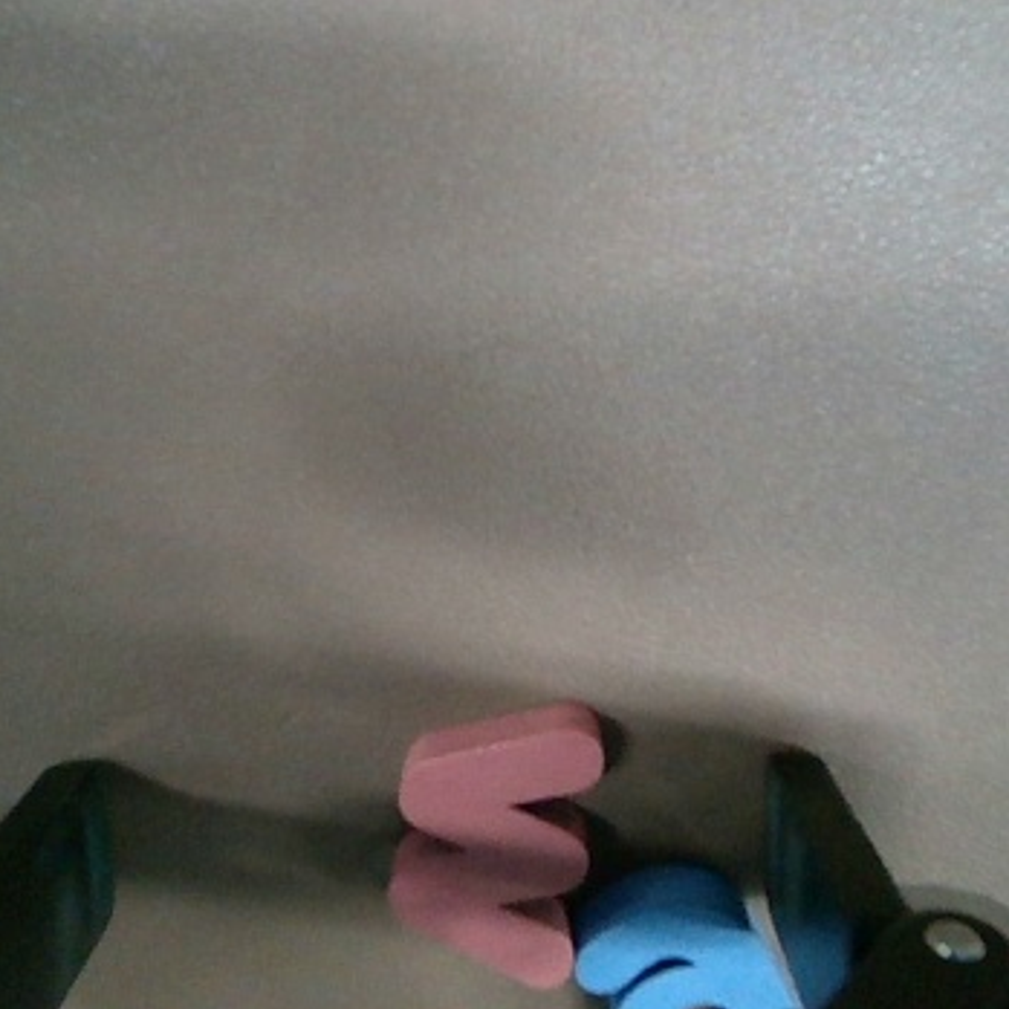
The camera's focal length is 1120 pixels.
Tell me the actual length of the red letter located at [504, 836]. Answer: Approx. 3.3cm
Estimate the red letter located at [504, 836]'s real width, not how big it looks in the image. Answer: Approx. 2.3cm
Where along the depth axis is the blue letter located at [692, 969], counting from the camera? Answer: Approx. 13.8cm
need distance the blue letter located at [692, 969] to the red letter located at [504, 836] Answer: Approx. 2.9cm
